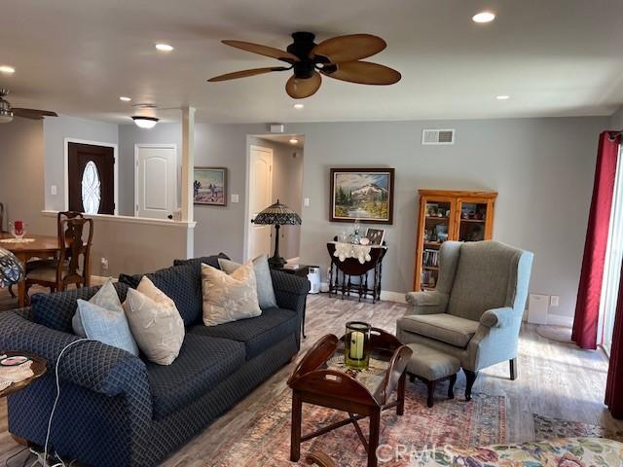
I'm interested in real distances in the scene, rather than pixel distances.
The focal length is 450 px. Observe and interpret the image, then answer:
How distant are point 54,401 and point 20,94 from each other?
4.12 meters

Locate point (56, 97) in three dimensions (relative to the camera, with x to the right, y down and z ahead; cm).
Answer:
(-284, -151, 503)

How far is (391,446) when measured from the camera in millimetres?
2473

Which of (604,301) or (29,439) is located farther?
(604,301)

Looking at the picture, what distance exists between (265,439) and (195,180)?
5.11 meters

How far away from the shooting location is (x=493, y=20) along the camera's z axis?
2.39 metres

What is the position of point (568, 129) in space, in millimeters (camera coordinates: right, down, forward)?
(2844, -1145, 4988)

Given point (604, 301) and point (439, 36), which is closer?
point (439, 36)

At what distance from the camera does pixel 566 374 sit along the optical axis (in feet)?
12.0

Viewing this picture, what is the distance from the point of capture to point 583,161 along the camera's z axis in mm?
4980

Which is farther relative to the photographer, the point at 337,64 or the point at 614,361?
the point at 614,361

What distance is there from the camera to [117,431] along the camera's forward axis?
2.00 m

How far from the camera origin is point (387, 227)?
230 inches

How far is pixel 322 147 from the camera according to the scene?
610cm

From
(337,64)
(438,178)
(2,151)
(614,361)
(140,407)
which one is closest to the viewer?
(140,407)

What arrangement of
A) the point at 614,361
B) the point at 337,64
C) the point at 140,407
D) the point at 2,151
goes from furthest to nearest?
the point at 2,151 > the point at 614,361 > the point at 337,64 > the point at 140,407

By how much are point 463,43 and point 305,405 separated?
246cm

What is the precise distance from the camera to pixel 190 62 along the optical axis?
3398mm

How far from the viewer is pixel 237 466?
7.37 feet

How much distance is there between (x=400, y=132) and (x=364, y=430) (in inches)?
157

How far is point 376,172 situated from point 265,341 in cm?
334

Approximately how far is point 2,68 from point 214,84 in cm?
175

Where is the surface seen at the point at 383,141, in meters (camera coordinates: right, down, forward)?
(0.92, -1.18, 5.78)
